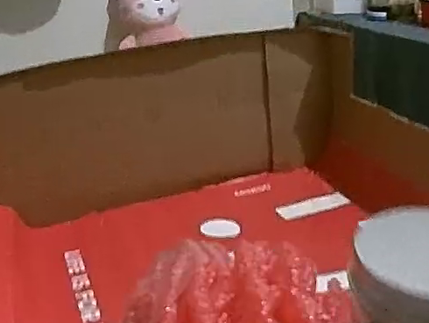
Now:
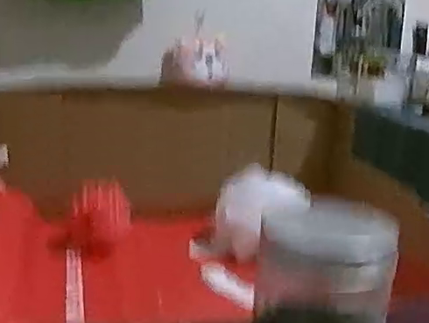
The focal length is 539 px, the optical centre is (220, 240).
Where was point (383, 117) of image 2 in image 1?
[349, 27]
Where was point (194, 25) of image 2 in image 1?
out of view
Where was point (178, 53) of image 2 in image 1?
out of view
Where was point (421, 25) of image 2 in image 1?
out of view
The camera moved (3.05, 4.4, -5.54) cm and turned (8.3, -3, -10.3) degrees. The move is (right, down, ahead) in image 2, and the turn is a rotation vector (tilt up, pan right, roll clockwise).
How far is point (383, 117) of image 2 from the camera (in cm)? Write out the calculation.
In image 1: (349, 27)
Lens distortion: too large to triangulate
Estimated depth ≈ 126.6 cm
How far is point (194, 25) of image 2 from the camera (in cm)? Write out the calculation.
In image 1: out of view, so can't triangulate
Estimated depth ≈ 130.9 cm
